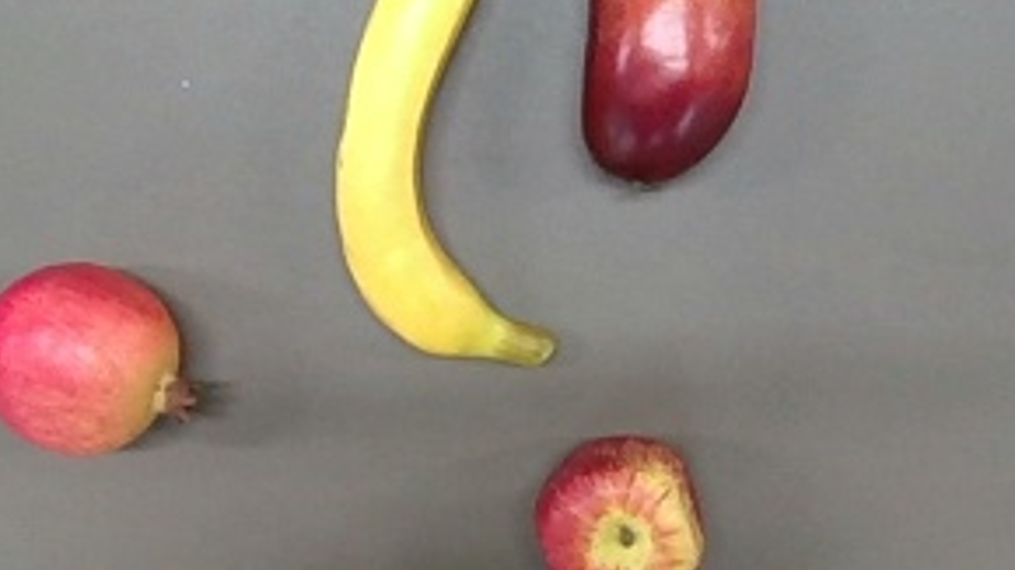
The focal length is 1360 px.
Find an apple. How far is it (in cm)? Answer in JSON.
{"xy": [621, 508], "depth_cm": 53.8}
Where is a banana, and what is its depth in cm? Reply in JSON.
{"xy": [411, 281], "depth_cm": 54.5}
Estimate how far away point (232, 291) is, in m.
0.582
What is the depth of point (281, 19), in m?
0.553
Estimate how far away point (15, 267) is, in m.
0.581
